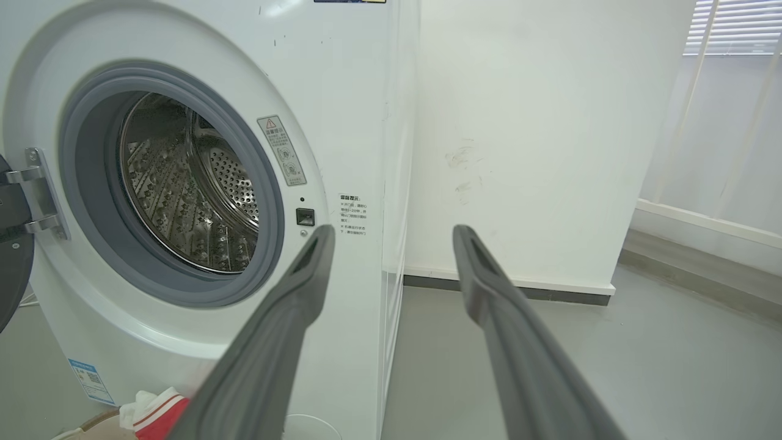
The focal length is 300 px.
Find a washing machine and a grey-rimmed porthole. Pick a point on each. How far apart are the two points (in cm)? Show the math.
Washing machine: at (278, 147), depth ≈ 34.5 cm
Grey-rimmed porthole: at (169, 182), depth ≈ 70.9 cm
Gap in the image plane ≈ 39.6 cm
Depth gap = 70.9 - 34.5 = 36.4 cm
Total distance = √(gap in the image plane² + depth gap²) = √(39.6² + 36.4²) = 53.8 cm
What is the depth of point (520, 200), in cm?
92.7
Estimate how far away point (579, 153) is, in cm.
85.8
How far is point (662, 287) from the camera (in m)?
1.08
